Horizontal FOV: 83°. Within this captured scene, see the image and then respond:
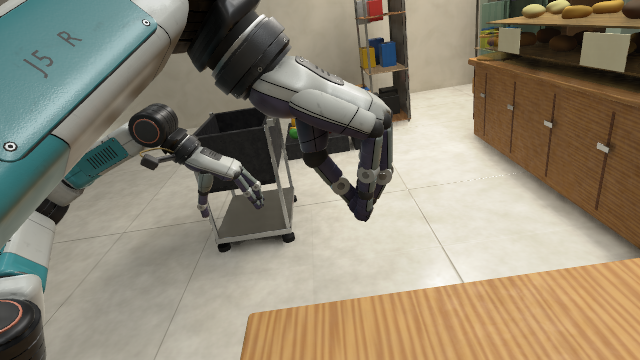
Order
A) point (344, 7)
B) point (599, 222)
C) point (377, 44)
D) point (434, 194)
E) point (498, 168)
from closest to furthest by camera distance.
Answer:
1. point (599, 222)
2. point (434, 194)
3. point (498, 168)
4. point (377, 44)
5. point (344, 7)

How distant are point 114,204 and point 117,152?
390.9 cm

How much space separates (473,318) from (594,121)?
2.199 meters

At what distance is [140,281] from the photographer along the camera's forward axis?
266.7cm

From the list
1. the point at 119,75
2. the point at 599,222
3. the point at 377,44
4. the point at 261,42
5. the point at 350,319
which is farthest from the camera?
the point at 377,44

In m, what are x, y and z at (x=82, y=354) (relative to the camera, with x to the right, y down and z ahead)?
(-1.380, 1.014, 2.103)

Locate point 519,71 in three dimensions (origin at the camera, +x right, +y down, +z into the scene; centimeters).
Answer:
(169.1, -92.0, 306.7)

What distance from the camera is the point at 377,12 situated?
15.900 ft

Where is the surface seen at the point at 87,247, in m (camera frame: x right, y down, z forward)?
(-2.095, 0.608, 3.260)

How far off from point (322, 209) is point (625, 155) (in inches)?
84.22

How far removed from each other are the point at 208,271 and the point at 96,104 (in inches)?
105.53

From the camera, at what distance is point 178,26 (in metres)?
0.209

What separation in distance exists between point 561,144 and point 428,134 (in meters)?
1.927

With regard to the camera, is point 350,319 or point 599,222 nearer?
point 350,319

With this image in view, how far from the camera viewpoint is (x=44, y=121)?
14.8cm

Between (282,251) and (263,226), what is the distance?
0.880ft

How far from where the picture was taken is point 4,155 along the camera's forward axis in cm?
13.6

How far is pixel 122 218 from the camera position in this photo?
370.4 cm

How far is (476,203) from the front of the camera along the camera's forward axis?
9.635 ft

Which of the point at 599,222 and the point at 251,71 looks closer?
the point at 251,71

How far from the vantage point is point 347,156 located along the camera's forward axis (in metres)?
4.321

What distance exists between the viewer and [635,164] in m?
2.104
